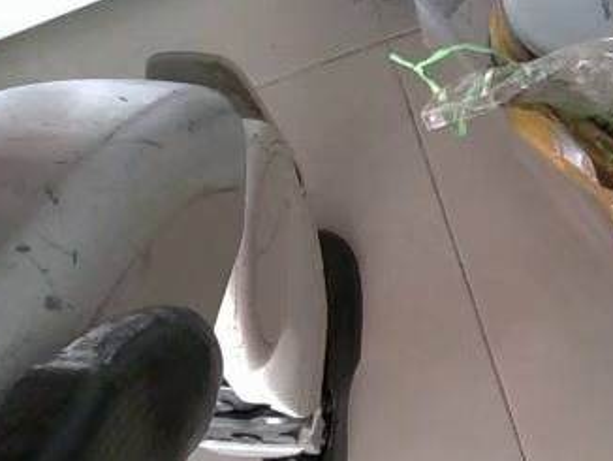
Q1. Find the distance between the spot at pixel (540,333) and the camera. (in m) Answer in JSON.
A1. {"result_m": 0.552}

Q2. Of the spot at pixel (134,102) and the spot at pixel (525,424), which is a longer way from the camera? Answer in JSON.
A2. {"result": "spot at pixel (525,424)"}

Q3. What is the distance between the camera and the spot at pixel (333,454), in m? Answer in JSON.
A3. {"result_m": 0.567}

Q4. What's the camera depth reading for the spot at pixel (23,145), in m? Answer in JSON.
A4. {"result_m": 0.135}

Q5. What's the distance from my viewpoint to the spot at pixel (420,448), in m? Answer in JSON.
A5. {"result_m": 0.567}

